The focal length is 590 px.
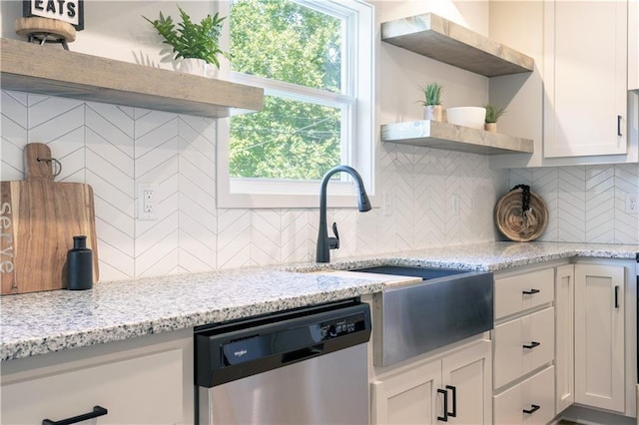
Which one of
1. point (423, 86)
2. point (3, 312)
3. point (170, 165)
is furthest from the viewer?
point (423, 86)

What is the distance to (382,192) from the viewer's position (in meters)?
2.88

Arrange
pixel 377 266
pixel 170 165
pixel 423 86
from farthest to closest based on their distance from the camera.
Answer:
pixel 423 86, pixel 377 266, pixel 170 165

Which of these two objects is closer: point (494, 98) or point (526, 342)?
point (526, 342)

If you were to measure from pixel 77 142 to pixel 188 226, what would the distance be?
473mm

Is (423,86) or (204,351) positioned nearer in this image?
(204,351)

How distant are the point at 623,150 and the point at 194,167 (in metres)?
2.38

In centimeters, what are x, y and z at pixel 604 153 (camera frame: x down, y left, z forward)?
(-33, -158, 324)

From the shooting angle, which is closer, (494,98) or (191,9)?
(191,9)

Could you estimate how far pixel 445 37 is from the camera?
283 cm

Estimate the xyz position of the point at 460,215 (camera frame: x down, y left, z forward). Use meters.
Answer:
(0.02, -0.83, 3.46)

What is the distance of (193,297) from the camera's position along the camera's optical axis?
1508 millimetres

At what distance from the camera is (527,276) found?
8.55 ft

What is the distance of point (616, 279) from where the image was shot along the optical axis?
288 cm

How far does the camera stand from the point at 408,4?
3.05 meters

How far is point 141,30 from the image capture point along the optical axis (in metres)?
1.90

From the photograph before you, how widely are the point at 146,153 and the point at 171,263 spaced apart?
1.25ft

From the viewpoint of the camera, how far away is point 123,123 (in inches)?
73.3

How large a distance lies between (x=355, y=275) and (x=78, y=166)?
1.00 m

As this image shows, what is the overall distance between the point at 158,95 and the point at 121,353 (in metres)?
0.76

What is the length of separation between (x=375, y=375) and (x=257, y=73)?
1319 mm

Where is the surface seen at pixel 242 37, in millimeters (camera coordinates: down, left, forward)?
(-712, 315, 2379)

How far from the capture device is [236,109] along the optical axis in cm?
190
